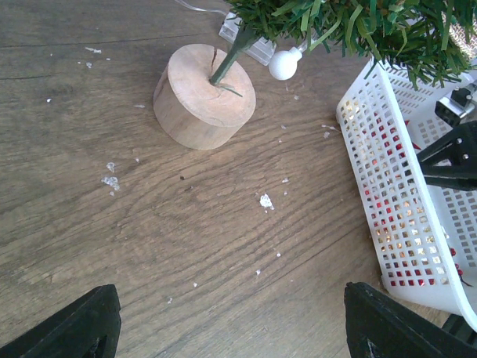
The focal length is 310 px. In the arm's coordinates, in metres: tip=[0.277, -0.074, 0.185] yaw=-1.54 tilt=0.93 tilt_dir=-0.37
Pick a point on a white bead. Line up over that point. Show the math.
White bead: pixel (283, 66)
Where the gripper would land: (129, 312)
Gap right in the image ≈ 0.039 m
Gap up in the image ≈ 0.122 m
Image right, in the arm's axes = (cos(yaw), sin(yaw)) = (cos(-1.54), sin(-1.54)) = (0.031, -1.000)
Image up, in the arm's axes = (-sin(yaw), cos(yaw)) = (1.000, 0.031)
Move = gap right × image right + gap up × image up = 0.039 × (0.031, -1.000) + 0.122 × (1.000, 0.031) = (0.123, -0.035) m
New position = tip + move = (0.277, -0.074) + (0.123, -0.035) = (0.400, -0.109) m
Length of the move = √(0.123² + (-0.035)²) = 0.128 m
Lined up to begin with (within 0.02 m)? 0.128 ≥ 0.02, so no
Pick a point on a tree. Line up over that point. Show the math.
Tree: pixel (404, 33)
Where the gripper would land: (129, 312)
Gap right in the image ≈ 0.098 m
Gap up in the image ≈ 0.142 m
Image right, in the arm's axes = (cos(yaw), sin(yaw)) = (cos(-1.54), sin(-1.54)) = (0.031, -1.000)
Image up, in the arm's axes = (-sin(yaw), cos(yaw)) = (1.000, 0.031)
Move = gap right × image right + gap up × image up = 0.098 × (0.031, -1.000) + 0.142 × (1.000, 0.031) = (0.145, -0.094) m
New position = tip + move = (0.277, -0.074) + (0.145, -0.094) = (0.422, -0.168) m
Length of the move = √(0.145² + (-0.094)²) = 0.173 m
Lined up to begin with (within 0.02 m)? 0.173 ≥ 0.02, so no
